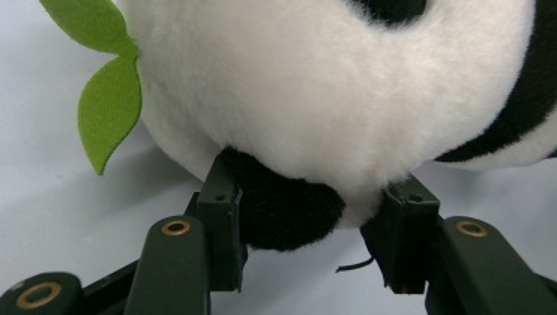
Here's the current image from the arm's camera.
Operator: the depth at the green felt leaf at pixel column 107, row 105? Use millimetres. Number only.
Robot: 94
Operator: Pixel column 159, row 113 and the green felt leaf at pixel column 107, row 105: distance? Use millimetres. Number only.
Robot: 15
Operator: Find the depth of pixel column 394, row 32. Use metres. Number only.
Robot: 0.071
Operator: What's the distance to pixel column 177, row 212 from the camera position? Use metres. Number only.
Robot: 0.127
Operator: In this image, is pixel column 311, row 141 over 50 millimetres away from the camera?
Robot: yes
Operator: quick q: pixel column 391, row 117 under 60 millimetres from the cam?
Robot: no
